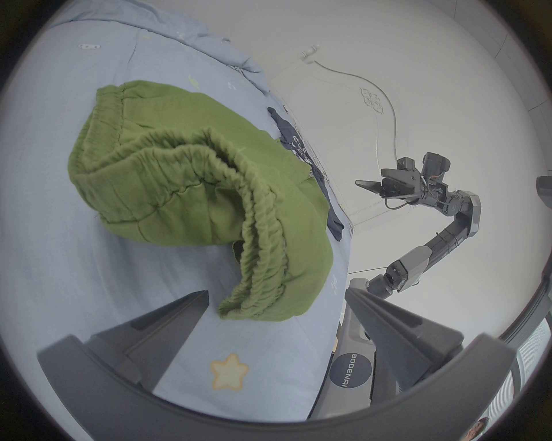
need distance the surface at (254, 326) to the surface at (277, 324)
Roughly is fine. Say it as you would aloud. four centimetres
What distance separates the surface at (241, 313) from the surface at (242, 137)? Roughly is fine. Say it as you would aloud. twenty centimetres
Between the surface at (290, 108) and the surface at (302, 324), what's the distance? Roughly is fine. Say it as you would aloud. one hundred twenty-six centimetres
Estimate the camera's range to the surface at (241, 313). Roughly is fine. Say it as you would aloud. ten centimetres
